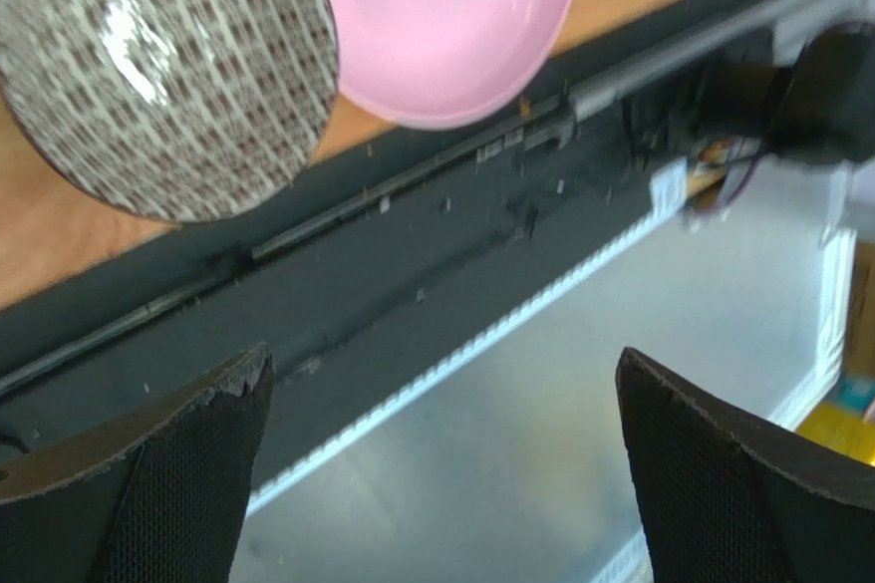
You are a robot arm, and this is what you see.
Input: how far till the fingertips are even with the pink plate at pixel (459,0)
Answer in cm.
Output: 26.3 cm
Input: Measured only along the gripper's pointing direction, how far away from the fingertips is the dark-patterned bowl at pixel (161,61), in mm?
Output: 115 mm
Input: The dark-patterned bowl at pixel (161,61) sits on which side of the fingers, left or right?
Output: left
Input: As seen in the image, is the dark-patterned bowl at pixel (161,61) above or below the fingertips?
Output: above
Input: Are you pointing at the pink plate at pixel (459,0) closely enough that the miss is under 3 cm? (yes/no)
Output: no
